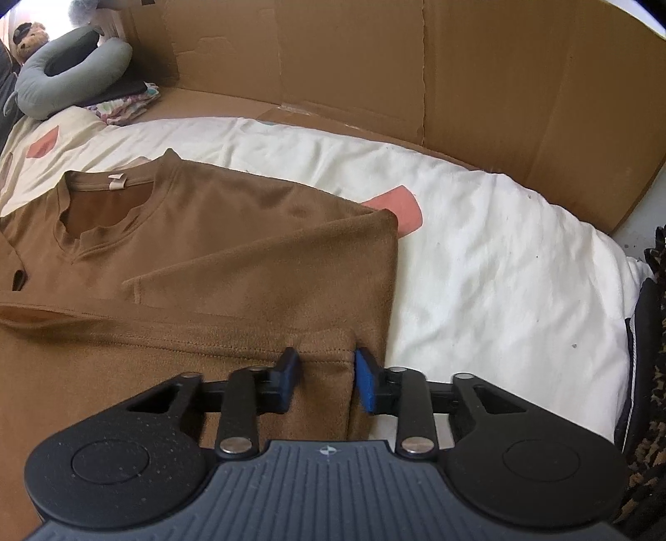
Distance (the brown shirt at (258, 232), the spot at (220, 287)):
0.049 metres
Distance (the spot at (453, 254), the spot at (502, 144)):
0.142 metres
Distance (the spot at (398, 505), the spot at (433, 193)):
0.235 metres
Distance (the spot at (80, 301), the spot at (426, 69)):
0.342 metres
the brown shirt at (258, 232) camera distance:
0.214 metres
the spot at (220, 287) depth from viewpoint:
0.191 metres
